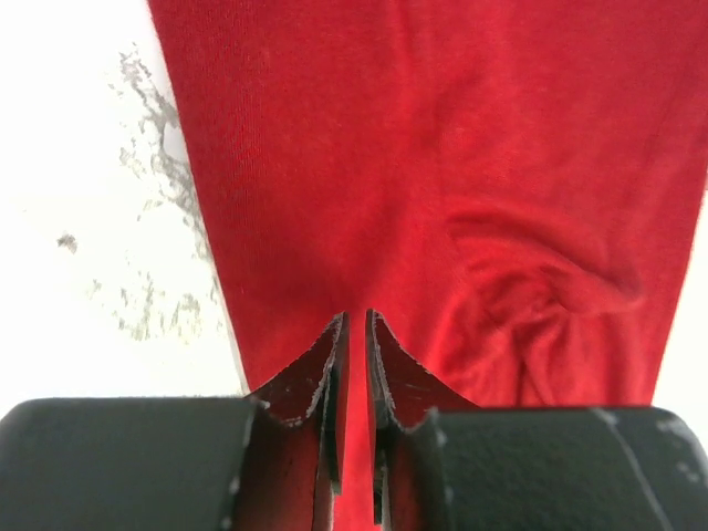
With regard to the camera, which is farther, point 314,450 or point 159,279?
point 159,279

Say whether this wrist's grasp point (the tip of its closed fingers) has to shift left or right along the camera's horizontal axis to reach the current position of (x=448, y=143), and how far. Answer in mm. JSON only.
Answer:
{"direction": "right", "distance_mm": 36}

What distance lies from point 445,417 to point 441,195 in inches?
5.69

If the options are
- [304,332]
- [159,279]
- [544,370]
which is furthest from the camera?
[544,370]

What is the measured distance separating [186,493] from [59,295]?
0.126 metres

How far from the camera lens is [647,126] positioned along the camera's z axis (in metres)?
0.194

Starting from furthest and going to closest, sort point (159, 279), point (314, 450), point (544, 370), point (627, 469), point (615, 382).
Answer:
point (615, 382) → point (544, 370) → point (159, 279) → point (314, 450) → point (627, 469)

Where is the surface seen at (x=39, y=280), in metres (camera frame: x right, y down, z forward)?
(-0.094, 0.004, 0.126)

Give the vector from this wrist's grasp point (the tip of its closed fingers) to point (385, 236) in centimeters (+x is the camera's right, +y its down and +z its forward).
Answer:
(1.2, -3.1, 2.1)

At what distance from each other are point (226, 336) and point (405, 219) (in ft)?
0.265

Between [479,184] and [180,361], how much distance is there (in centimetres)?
13.3

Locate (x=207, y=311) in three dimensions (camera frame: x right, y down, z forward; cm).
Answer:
(-5.3, 1.5, 15.0)

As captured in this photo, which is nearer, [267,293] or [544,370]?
[267,293]

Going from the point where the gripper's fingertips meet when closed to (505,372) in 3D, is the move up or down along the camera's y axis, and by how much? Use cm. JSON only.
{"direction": "down", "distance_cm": 3.4}

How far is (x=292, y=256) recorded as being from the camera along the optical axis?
15.7cm

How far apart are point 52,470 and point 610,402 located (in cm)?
29.2

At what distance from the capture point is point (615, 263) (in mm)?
214

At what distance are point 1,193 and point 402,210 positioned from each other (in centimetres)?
12.5

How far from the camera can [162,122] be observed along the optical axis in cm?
12.4

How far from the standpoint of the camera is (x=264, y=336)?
0.162 metres

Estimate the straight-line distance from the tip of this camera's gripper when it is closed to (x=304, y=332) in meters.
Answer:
0.029

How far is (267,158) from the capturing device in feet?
0.456

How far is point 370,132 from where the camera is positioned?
0.504 ft

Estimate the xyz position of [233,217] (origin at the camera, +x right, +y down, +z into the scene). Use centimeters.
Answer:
(-4.1, -1.6, 14.0)

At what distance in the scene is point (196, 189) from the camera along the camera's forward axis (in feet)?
0.435

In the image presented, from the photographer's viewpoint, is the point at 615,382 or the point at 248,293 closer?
the point at 248,293

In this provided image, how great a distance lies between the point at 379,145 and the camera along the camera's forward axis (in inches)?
6.22
